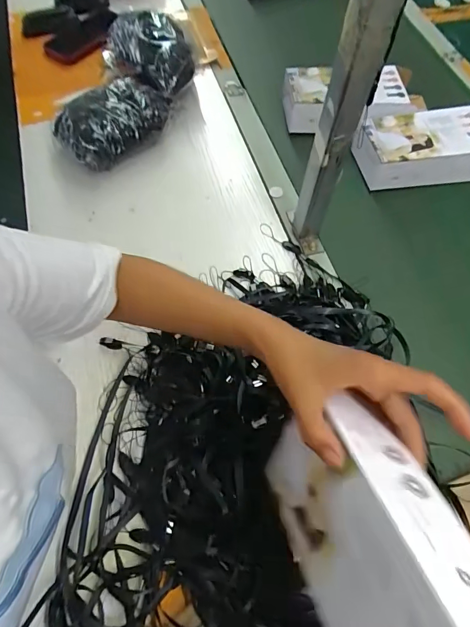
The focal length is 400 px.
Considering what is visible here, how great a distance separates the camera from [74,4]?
883 mm

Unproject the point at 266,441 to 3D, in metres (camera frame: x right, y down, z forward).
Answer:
(0.031, 0.127, 0.395)

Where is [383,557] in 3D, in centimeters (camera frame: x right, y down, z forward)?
(7.4, 12.2, 20.1)

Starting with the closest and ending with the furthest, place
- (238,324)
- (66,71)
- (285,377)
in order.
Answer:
(285,377) < (238,324) < (66,71)

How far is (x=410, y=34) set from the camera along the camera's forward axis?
685mm

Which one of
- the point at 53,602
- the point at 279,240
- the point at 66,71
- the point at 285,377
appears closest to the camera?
the point at 285,377

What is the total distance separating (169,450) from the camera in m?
0.400

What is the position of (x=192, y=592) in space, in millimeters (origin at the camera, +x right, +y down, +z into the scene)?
(-39, 253, 362)

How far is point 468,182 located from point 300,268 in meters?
0.332

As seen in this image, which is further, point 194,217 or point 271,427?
point 194,217

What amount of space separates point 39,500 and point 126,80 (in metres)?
0.622

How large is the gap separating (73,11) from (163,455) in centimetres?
95.3

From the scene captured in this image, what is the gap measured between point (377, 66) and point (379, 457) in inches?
12.73

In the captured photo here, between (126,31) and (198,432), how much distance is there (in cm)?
69.0

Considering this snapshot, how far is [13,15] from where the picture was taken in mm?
825

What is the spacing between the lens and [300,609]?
334 millimetres

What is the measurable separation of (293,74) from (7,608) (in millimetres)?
755

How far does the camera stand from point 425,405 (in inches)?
17.27

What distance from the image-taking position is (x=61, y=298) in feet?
1.038

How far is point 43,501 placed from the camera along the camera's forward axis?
12.31 inches

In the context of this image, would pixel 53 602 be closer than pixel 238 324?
No

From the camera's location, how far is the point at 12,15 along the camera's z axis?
2.696ft

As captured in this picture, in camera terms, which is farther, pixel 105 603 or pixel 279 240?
pixel 279 240
